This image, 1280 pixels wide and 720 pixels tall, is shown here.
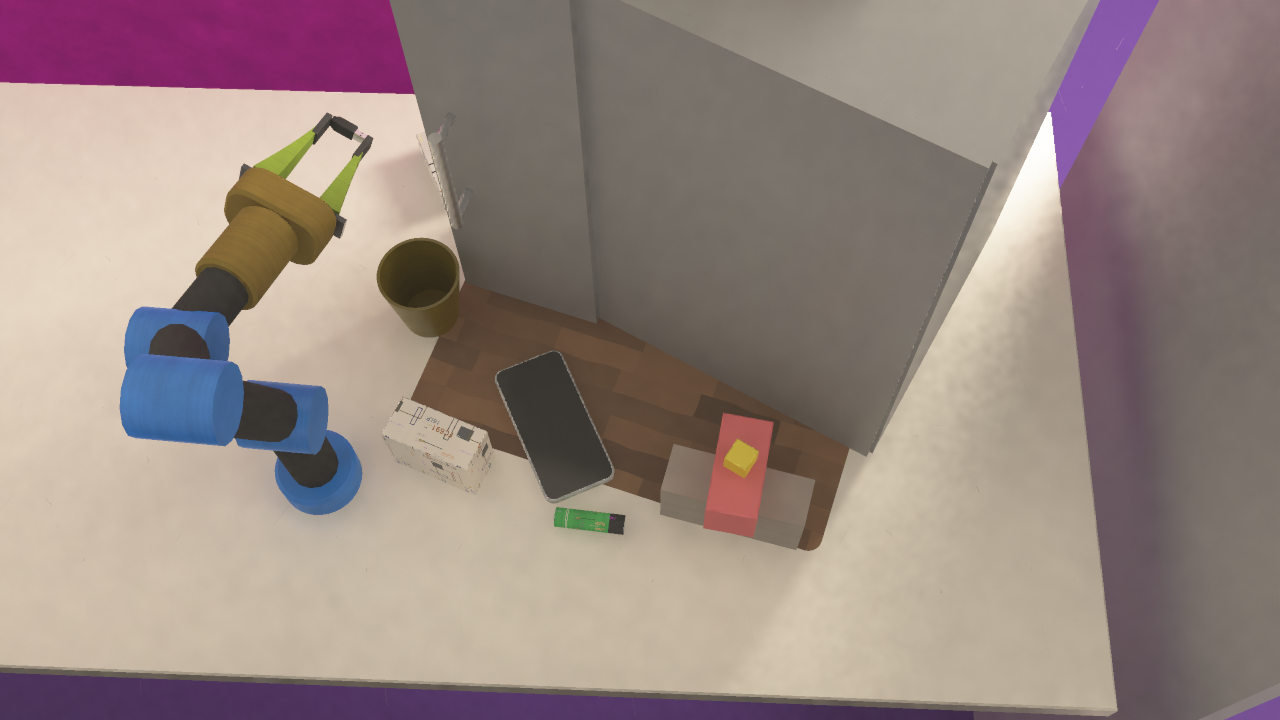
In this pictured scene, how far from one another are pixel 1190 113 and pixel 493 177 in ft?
2.055

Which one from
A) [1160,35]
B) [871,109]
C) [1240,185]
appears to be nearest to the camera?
[871,109]

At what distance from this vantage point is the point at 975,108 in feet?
2.666

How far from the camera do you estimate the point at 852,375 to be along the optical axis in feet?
3.668

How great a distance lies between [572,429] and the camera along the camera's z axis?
49.16 inches

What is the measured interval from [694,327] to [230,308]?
411 millimetres

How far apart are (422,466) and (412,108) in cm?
42.5

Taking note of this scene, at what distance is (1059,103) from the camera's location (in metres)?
2.361

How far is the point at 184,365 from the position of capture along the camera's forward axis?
0.871 metres

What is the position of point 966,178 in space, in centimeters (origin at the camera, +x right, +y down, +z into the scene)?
(20.4, -11.3, 81.3)

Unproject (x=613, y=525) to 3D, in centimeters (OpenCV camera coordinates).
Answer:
(-2.4, 15.2, 119.9)

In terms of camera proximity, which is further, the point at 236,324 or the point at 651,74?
the point at 236,324

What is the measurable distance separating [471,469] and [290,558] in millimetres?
192

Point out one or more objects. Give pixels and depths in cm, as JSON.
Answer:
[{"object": "battery", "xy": [589, 520], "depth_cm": 120.0}, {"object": "box", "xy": [439, 445], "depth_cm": 117.7}]

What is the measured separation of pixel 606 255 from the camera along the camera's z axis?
1179 mm

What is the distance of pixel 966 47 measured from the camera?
832mm

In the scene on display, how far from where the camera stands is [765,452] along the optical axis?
1114mm

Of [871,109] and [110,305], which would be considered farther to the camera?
[110,305]
